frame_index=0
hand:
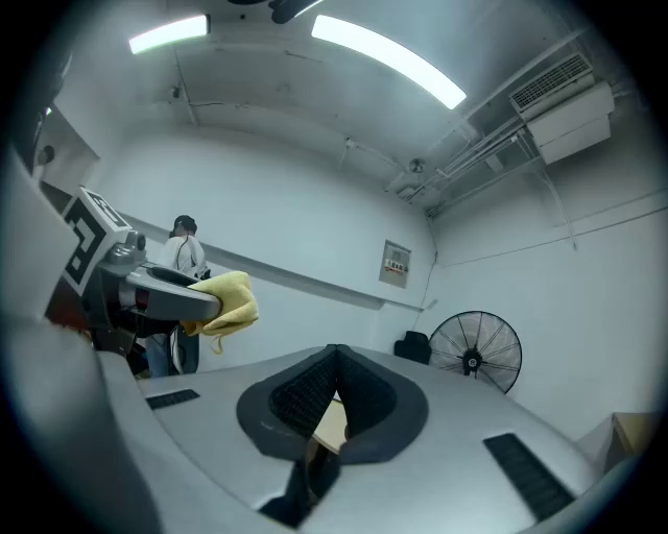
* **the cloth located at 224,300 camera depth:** 0.15 meters
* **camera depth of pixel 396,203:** 2.05 meters
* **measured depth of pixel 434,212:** 2.13 meters
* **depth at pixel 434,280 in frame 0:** 1.96 meters
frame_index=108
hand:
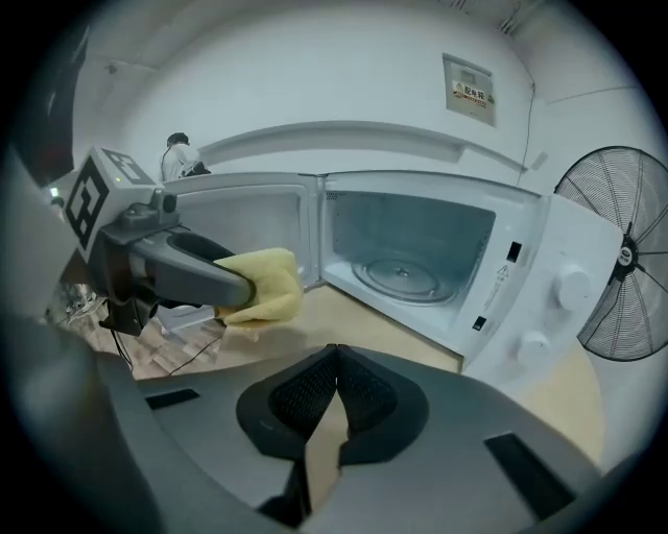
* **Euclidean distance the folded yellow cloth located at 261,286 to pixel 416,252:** 0.46 meters
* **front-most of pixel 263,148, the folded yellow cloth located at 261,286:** The folded yellow cloth located at 261,286
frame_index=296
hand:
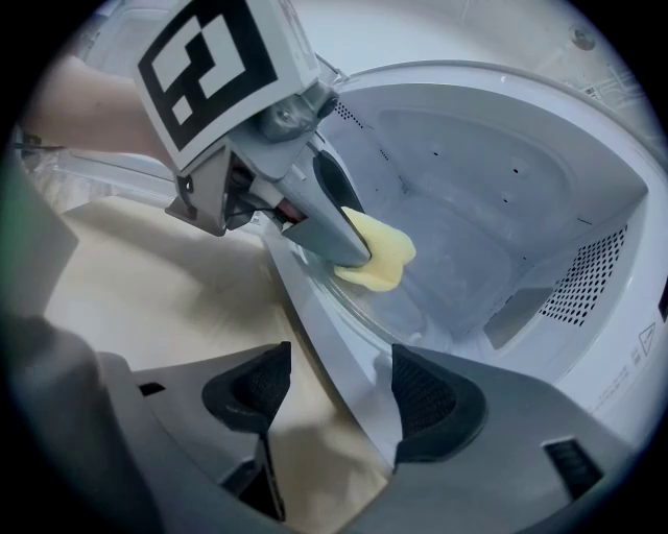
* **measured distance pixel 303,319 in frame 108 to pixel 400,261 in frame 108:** 0.30 meters
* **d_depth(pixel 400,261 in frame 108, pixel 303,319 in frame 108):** 0.13 meters
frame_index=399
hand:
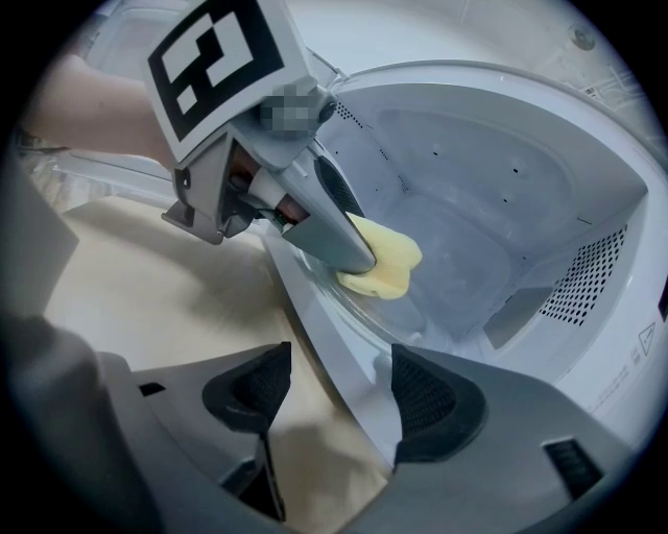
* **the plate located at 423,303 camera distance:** 0.25 meters
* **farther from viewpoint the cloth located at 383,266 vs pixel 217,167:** The cloth located at 383,266
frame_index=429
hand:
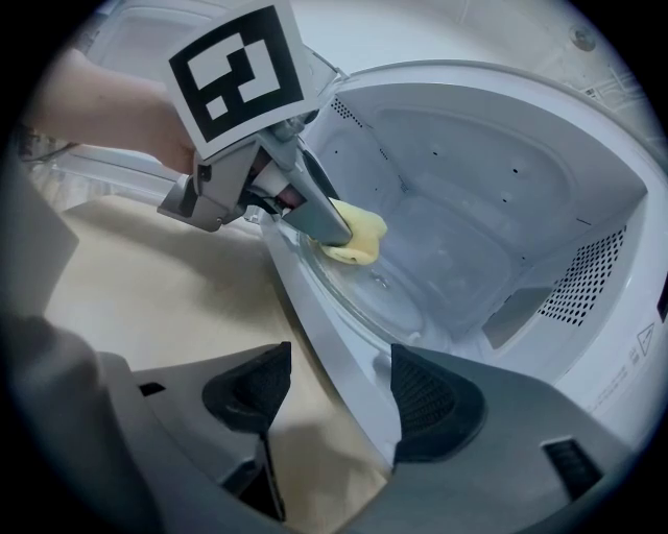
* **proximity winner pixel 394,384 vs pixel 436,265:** Pixel 394,384
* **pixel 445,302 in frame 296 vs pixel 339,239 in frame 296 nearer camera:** Pixel 339,239 in frame 296
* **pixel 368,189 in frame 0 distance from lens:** 1.92 meters
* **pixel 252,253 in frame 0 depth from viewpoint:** 1.38 meters
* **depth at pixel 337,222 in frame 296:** 0.11 meters
